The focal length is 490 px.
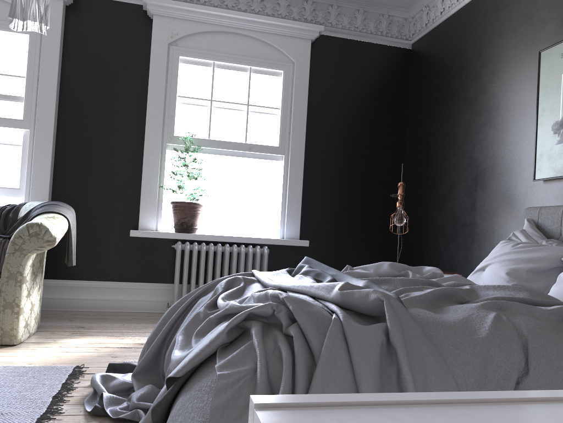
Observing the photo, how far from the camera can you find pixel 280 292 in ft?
5.97

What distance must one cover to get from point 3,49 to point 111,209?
1.98 m

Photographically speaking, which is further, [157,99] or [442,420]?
[157,99]

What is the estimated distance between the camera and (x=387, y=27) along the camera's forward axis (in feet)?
20.3

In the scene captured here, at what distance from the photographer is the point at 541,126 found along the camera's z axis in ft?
12.9

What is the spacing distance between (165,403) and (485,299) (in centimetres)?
159

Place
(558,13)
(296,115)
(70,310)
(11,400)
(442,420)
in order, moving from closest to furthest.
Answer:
1. (442,420)
2. (11,400)
3. (558,13)
4. (70,310)
5. (296,115)

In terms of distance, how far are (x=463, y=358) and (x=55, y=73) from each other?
5035 millimetres

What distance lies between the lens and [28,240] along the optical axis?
3.69 metres

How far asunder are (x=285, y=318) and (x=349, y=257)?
4.43 m

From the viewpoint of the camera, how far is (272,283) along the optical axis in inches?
95.0

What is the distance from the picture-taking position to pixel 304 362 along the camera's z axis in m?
1.57

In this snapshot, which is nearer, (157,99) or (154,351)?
(154,351)

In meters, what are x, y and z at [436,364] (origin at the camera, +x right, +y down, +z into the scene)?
(0.54, 0.49, 1.68)

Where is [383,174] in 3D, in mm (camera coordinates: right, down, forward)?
(1298, -590, 6205)

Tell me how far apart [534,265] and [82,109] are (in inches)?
184

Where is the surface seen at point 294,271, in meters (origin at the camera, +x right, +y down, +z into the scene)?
(0.08, 0.31, 2.99)

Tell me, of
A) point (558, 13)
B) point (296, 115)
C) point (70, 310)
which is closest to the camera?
point (558, 13)

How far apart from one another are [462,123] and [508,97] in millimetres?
696

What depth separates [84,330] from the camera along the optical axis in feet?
14.3

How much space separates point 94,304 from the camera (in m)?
5.33

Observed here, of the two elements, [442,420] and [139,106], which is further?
[139,106]

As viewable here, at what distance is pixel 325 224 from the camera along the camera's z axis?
6.01 meters
